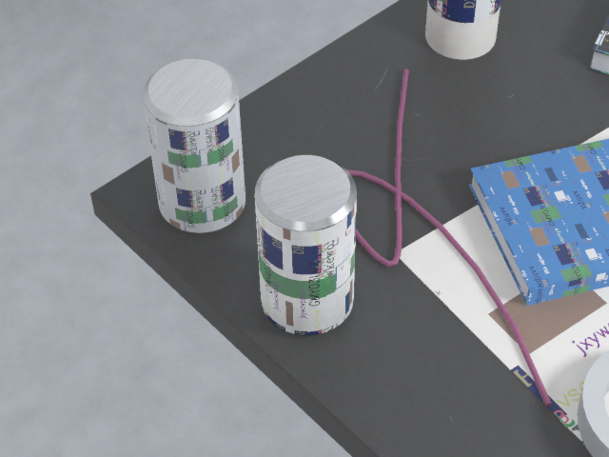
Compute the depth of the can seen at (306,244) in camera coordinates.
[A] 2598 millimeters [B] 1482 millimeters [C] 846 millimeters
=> C
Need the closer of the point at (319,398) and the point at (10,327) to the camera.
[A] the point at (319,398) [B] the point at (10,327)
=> A
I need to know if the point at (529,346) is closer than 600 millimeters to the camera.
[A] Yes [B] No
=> B
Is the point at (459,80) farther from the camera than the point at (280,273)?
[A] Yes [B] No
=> A
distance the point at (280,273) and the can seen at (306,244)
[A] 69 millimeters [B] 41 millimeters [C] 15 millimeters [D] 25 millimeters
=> B
